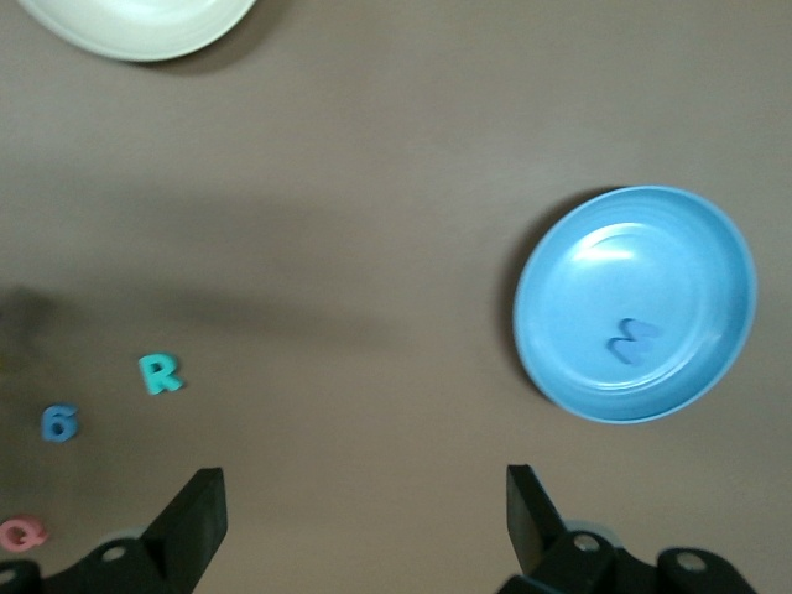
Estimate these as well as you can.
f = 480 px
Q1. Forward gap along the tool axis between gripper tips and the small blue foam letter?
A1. 24.1 centimetres

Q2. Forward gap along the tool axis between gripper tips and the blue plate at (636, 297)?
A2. 24.2 centimetres

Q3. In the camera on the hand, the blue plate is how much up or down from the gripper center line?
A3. up by 3.3 centimetres

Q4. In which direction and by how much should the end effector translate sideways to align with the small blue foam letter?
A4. left by 19.1 centimetres

